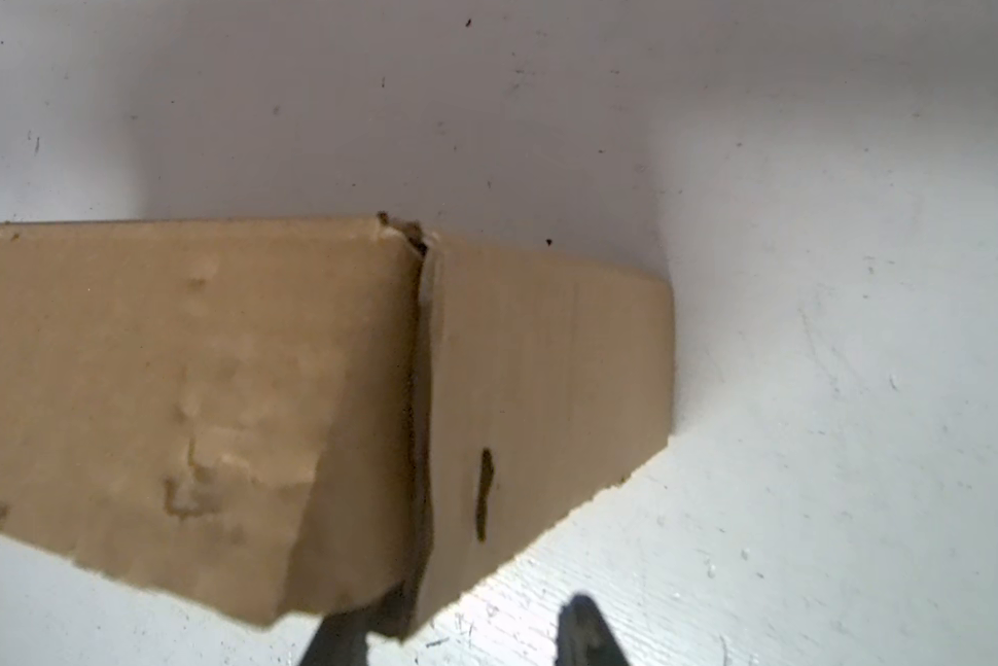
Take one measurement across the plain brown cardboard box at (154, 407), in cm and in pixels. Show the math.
True size: about 5.2 cm
Edge pixels: (143, 586), (166, 222)
Size in the image = sqrt((166 - 143)^2 + (586 - 222)^2) = 365 px
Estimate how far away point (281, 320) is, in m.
0.10
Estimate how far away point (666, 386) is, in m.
0.23
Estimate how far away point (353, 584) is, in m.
0.09
